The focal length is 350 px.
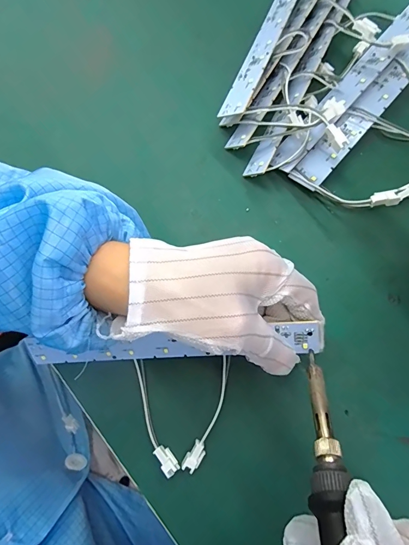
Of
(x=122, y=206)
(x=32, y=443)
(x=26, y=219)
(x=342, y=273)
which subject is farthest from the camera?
(x=32, y=443)

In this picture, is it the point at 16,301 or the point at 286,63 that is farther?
the point at 286,63

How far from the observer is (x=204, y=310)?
180 mm

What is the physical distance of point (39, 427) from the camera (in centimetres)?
36.0

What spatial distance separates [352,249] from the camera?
0.26 metres

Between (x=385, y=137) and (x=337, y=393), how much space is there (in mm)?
202

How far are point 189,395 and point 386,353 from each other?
0.14 meters

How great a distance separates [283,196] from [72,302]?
0.17 metres

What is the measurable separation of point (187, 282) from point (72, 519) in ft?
0.74

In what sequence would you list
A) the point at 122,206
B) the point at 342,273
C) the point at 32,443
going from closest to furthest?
1. the point at 122,206
2. the point at 342,273
3. the point at 32,443

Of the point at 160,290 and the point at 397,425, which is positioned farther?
the point at 397,425

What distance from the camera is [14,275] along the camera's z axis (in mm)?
183

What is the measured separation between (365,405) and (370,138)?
0.20 metres

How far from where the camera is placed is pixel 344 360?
0.24 m

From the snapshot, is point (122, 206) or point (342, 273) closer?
point (122, 206)

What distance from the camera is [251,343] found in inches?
7.74

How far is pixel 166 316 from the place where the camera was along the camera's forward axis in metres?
0.18

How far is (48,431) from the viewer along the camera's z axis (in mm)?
362

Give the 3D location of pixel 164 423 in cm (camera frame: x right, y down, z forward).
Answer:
(-2.7, 10.2, 24.4)

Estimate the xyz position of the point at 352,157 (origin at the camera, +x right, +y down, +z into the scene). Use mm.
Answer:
(117, -91, 276)

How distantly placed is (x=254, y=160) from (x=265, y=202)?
0.04 meters

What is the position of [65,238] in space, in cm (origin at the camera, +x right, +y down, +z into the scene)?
(-6.7, -1.6, 17.1)

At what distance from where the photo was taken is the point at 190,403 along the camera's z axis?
0.798ft
